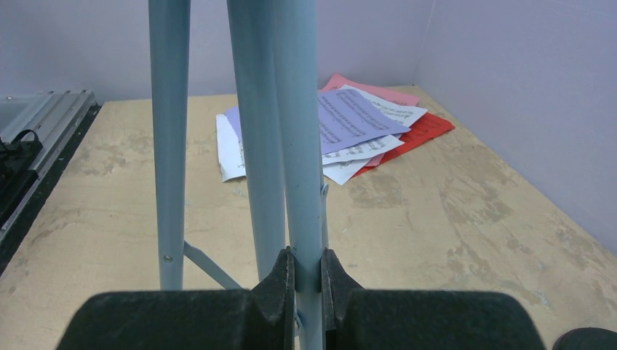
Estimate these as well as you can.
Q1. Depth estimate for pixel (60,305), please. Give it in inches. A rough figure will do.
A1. 12

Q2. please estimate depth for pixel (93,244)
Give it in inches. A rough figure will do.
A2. 14

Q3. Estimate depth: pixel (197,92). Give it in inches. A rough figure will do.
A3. 27

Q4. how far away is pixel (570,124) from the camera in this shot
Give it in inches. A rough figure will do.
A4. 17

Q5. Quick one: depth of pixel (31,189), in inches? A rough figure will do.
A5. 17

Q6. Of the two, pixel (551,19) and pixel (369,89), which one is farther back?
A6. pixel (369,89)

